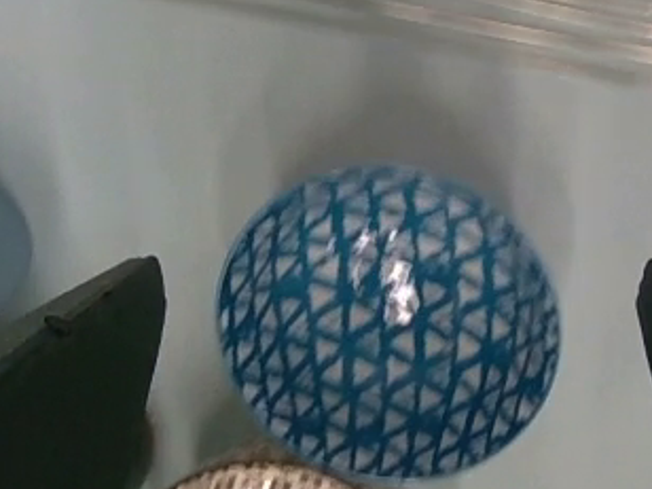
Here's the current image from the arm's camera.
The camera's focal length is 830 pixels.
the spot at <462, 77> or the spot at <60, 471> nearer to camera -> The spot at <60, 471>
What's the difference between how far the spot at <466, 49> is and how far the spot at <47, 365> is from the camera? -> Roughly 0.189 m
What's the z-distance of the spot at <562, 159> from the camera? -> Roughly 0.303 m
